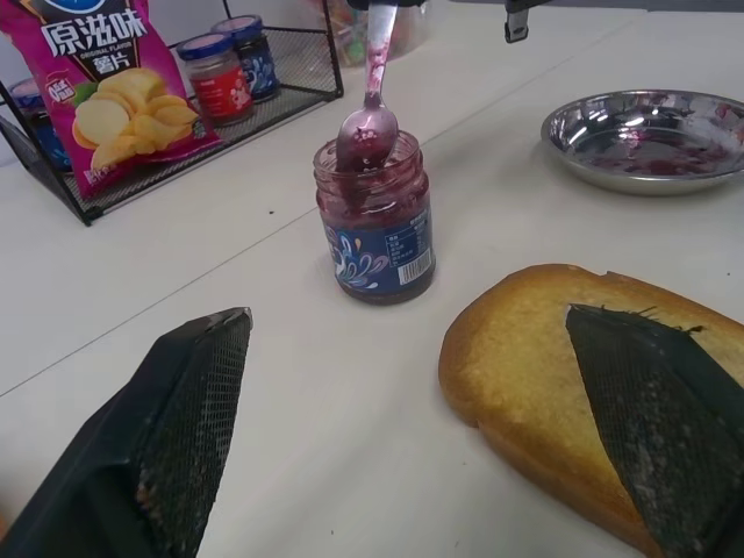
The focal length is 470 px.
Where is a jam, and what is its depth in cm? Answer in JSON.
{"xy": [376, 212], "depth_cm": 21.5}
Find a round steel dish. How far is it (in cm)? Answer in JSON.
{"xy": [649, 142], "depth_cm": 33.4}
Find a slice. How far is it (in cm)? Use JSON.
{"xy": [509, 377], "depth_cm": 18.5}
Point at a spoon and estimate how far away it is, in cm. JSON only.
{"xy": [367, 134], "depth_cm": 21.1}
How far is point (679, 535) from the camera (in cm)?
6.8
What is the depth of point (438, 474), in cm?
18.0
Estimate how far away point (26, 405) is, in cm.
24.1
